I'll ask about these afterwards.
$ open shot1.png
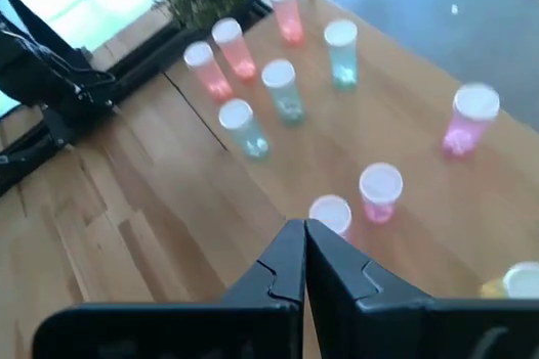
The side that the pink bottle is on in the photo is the right.
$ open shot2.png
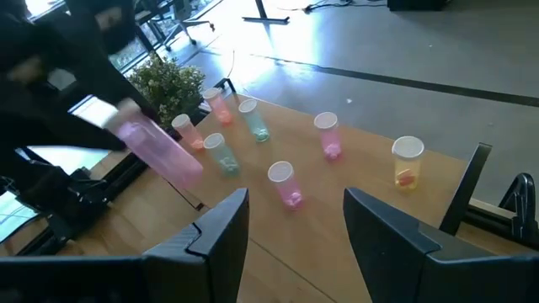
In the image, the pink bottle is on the left.
